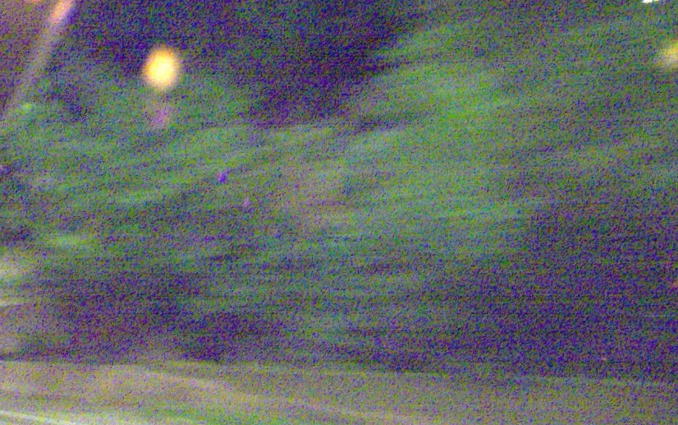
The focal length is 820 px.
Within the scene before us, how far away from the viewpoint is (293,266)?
9.25 meters

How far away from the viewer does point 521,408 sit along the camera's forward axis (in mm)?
6292

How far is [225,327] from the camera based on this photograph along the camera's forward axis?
37.4 ft

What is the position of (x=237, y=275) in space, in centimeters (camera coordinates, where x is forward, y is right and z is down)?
(971, -121, 73)

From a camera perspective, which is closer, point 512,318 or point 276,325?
point 512,318

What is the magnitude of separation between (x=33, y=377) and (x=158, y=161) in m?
4.37

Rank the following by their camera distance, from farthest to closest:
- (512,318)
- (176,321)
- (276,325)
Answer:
(176,321)
(276,325)
(512,318)

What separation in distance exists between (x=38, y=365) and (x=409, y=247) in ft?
23.0

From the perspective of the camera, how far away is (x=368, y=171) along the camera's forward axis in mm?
7371

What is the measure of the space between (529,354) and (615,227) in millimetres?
2273

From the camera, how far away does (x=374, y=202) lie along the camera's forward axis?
7.19 m

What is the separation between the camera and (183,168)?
32.7 feet

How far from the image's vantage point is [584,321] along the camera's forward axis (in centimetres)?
715

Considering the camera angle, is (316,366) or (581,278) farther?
(316,366)

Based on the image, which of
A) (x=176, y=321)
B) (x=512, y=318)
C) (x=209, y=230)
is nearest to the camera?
(x=512, y=318)

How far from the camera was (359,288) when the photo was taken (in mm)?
7819

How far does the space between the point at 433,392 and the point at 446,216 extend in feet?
5.40

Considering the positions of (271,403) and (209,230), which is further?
(209,230)

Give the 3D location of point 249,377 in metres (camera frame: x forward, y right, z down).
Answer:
(8.35, -0.93, 1.66)

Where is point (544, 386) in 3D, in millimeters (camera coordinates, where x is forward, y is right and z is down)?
(6190, 1574, 1298)

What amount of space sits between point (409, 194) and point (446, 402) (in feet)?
5.71

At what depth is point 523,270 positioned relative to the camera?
692cm

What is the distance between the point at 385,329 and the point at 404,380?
0.72 meters
